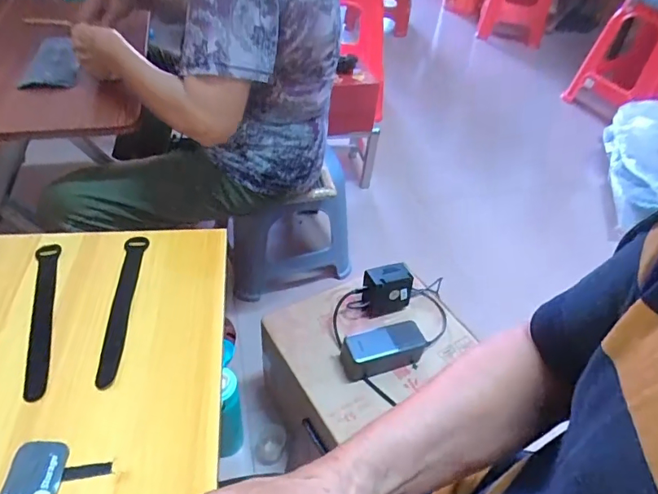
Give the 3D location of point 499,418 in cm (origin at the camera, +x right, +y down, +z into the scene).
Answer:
(12.4, 12.4, 34.3)

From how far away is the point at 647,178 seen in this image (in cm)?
143.2

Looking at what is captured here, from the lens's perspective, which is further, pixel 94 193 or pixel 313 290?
pixel 313 290

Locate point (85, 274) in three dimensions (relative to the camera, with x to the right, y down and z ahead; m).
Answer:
(-0.269, 0.030, 0.524)

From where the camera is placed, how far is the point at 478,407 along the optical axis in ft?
1.10

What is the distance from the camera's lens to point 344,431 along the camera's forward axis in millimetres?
698

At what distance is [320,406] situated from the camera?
73.4 cm

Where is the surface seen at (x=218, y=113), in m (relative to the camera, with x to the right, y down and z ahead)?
(-0.152, -0.183, 0.653)

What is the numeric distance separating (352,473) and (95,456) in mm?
234

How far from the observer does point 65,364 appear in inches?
17.39

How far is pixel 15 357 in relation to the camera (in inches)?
17.52

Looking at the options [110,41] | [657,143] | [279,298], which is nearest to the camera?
[110,41]

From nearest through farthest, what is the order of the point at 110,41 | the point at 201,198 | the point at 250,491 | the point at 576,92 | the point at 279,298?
the point at 250,491 < the point at 110,41 < the point at 201,198 < the point at 279,298 < the point at 576,92

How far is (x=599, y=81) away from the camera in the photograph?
2032mm

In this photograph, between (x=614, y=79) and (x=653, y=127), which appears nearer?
(x=653, y=127)

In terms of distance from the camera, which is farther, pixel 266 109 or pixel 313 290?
pixel 313 290

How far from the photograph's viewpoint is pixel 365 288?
0.82m

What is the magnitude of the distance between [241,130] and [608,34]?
1.77 metres

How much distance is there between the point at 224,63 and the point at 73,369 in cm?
40.0

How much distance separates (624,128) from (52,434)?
1.76 metres

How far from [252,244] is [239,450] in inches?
18.29

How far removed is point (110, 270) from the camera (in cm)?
53.0

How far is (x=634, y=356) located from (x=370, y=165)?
1.27 metres
